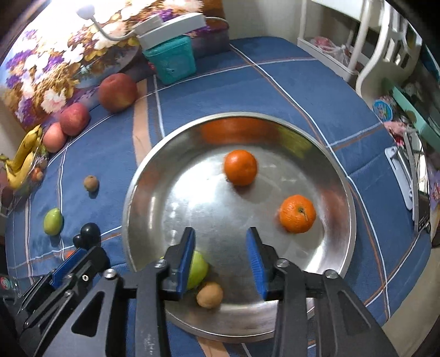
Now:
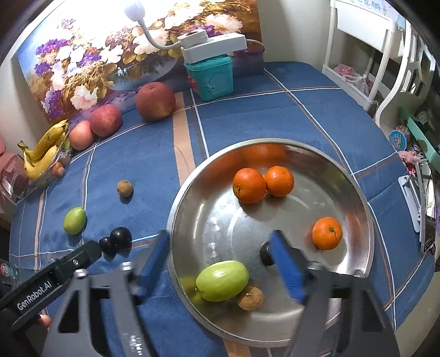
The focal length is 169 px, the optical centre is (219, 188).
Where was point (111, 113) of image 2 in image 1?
[78, 111]
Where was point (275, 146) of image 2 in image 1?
[235, 121]
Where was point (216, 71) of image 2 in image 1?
[174, 53]
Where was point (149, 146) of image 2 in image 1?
[111, 138]
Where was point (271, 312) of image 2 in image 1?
[239, 303]
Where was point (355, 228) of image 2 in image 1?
[333, 207]
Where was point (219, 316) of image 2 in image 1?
[182, 308]
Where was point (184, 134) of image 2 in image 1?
[143, 121]
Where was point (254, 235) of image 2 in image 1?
[214, 219]
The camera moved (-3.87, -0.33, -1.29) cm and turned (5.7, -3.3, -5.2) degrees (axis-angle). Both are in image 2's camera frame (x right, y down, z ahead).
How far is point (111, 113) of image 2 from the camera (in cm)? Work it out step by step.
Same point in image 1: (78, 111)
Lens distortion: too large to triangulate
Depth by eye ≈ 27.3 cm
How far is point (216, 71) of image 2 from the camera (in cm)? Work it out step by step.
Same point in image 1: (174, 53)
Lens distortion: too large to triangulate
Depth by eye ≈ 24.8 cm
